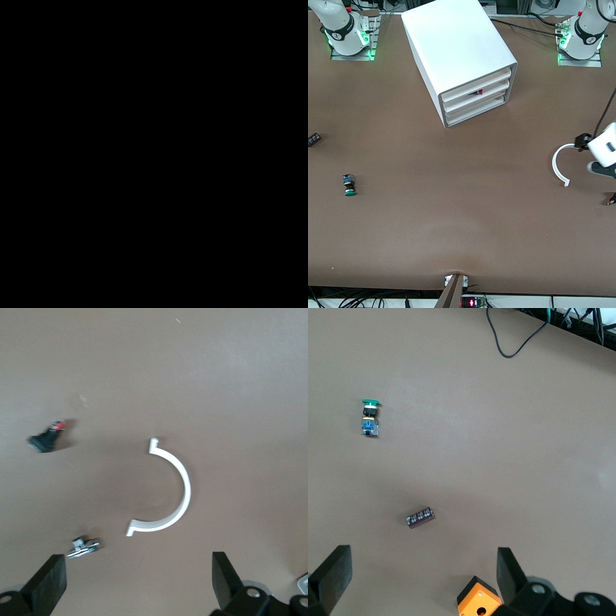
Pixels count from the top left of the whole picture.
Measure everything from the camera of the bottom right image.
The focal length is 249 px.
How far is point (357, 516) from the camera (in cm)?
59.2
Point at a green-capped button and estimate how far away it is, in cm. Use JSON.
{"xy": [369, 417], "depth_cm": 53.9}
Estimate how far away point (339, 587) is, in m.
0.13
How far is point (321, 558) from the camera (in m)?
0.60
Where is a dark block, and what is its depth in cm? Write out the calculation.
Pixel: (420, 518)
Opposite edges: (407, 523), (433, 512)
Size in pixels = √((433 - 407)² + (523 - 512)²) = 28 px
Actual size ≈ 6.7 cm
Distance from the camera = focal length × actual size / size in pixels = 249 × 6.7 / 28 = 59.6 cm
